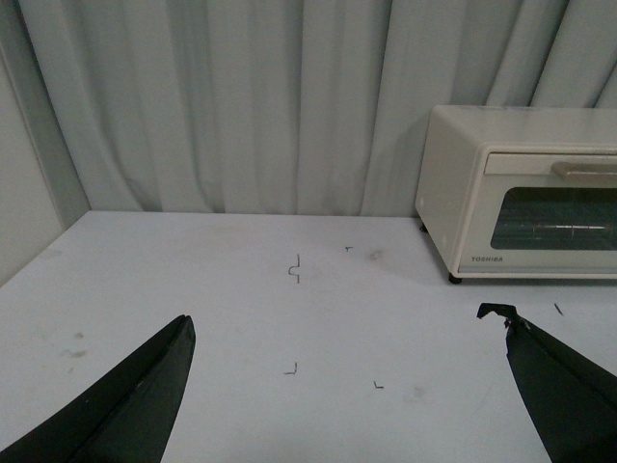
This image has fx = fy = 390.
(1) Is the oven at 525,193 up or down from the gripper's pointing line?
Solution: Down.
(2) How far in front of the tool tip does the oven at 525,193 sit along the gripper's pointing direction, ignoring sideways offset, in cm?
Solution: About 33.9 cm.
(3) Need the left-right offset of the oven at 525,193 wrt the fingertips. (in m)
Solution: Right 0.249 m.
